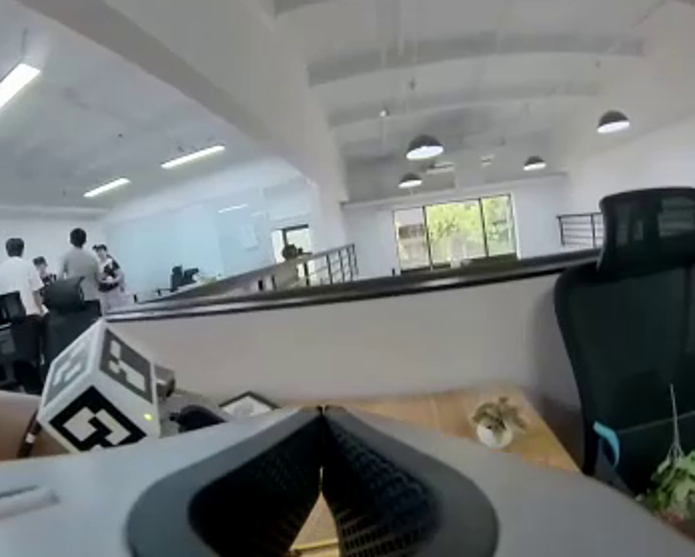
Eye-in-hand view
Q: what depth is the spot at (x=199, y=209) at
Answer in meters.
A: I'd estimate 5.521 m.
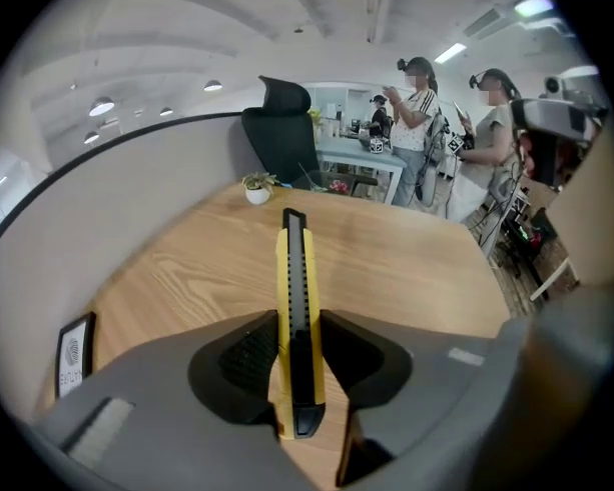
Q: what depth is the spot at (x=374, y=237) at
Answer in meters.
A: I'd estimate 0.289 m.
